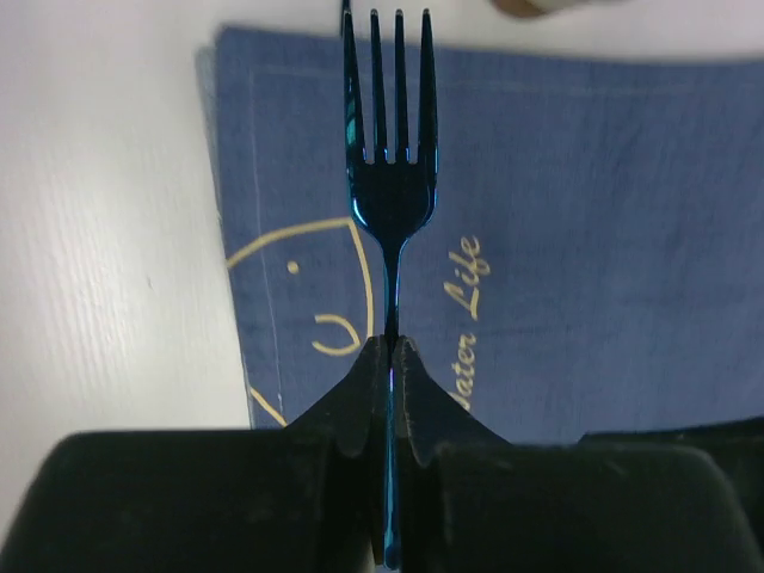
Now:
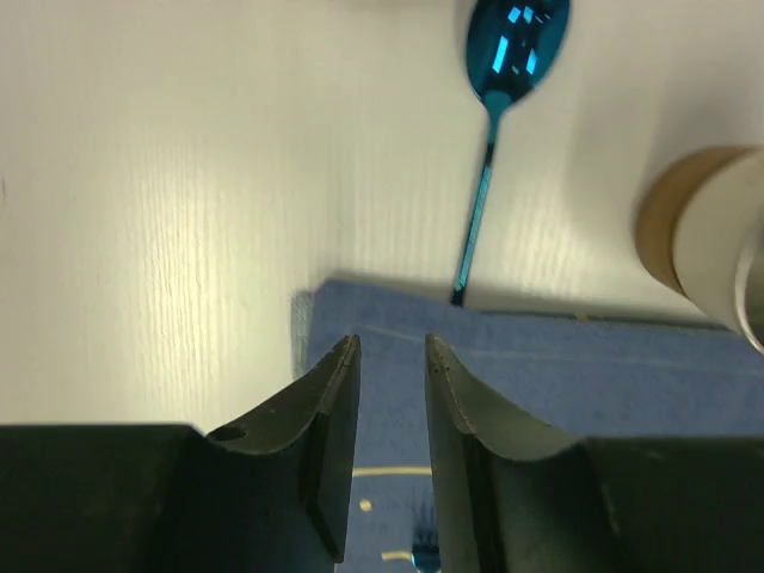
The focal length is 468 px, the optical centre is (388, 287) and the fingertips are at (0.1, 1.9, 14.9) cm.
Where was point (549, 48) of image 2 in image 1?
out of view
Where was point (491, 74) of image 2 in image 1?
out of view
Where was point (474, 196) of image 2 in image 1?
out of view
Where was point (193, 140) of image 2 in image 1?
out of view
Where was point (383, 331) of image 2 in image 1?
[284, 72]
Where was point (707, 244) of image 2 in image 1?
out of view
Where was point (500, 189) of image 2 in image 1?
out of view
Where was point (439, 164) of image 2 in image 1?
out of view
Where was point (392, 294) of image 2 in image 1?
[287, 36]
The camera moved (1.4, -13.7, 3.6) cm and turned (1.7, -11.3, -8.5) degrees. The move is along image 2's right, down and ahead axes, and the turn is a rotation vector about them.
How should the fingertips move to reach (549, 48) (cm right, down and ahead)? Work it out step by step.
In image 1: out of view, so can't triangulate
Depth ~ 18.4 cm
Right of the camera = (x - centre x) * depth / focal length = (549 - 388) * 18.4 / 468 = 6.3 cm
Down from the camera = (y - centre y) * depth / focal length = (48 - 287) * 18.4 / 468 = -9.4 cm
Offset = (right, down, depth) - fingertips = (6.3, -9.4, 18.4) - (0.1, 1.9, 14.9) = (6.2, -11.3, 3.5) cm
Between the fingers? no
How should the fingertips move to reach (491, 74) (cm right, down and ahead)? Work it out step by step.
In image 1: out of view, so can't triangulate
Depth ~ 19.1 cm
Right of the camera = (x - centre x) * depth / focal length = (491 - 388) * 19.1 / 468 = 4.2 cm
Down from the camera = (y - centre y) * depth / focal length = (74 - 287) * 19.1 / 468 = -8.7 cm
Offset = (right, down, depth) - fingertips = (4.2, -8.7, 19.1) - (0.1, 1.9, 14.9) = (4.1, -10.6, 4.2) cm
Between the fingers? no
